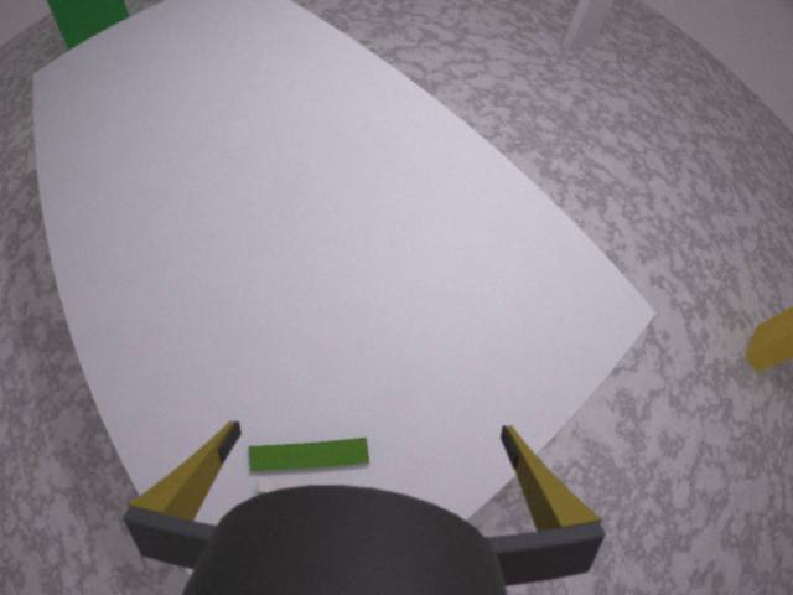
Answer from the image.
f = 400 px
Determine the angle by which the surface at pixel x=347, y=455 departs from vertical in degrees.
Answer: 90 deg
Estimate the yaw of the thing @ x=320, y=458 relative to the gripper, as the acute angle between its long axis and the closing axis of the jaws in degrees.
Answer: 8 deg
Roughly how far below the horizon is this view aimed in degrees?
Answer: 66 deg
